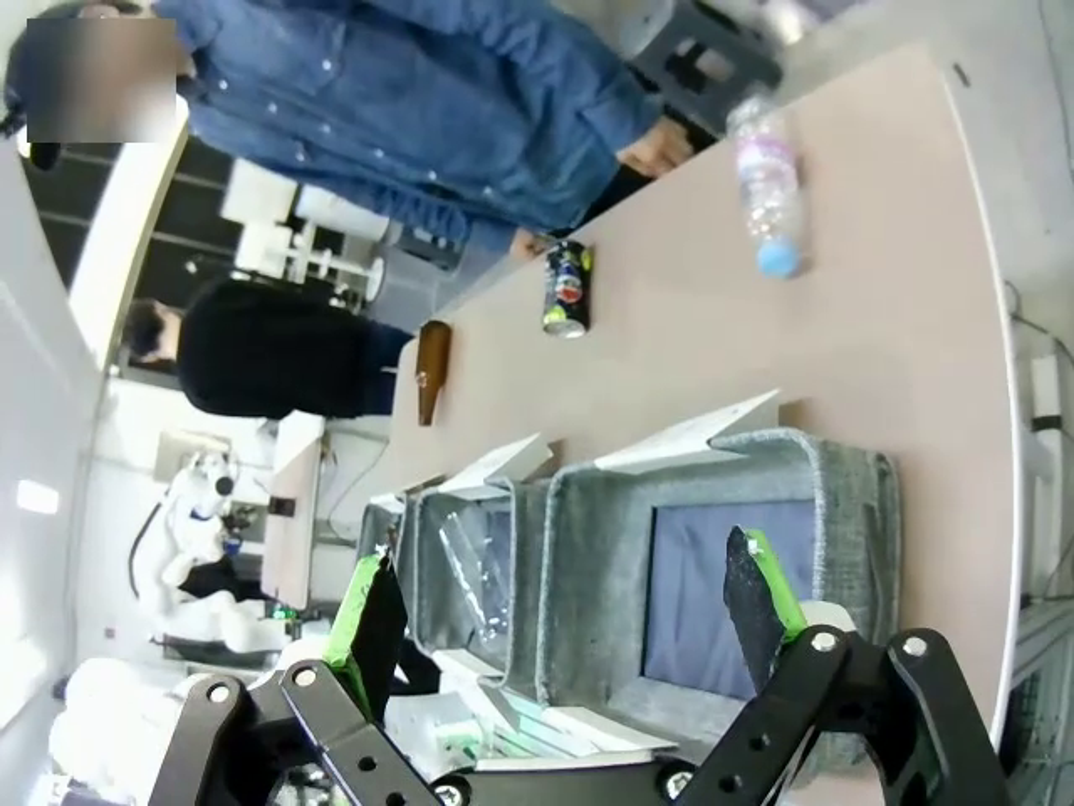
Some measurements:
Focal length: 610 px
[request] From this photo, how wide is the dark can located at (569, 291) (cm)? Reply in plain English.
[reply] The breadth of the dark can located at (569, 291) is about 5.5 cm.
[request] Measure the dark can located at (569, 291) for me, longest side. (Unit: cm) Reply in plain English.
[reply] The maximum extent of the dark can located at (569, 291) is roughly 12.0 cm.
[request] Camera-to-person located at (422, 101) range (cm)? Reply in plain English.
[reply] The person located at (422, 101) is at a depth of 64.5 cm.
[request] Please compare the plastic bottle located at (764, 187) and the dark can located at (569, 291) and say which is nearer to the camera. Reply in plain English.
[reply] For the plastic bottle located at (764, 187) versus the dark can located at (569, 291), closer to the camera is the plastic bottle.
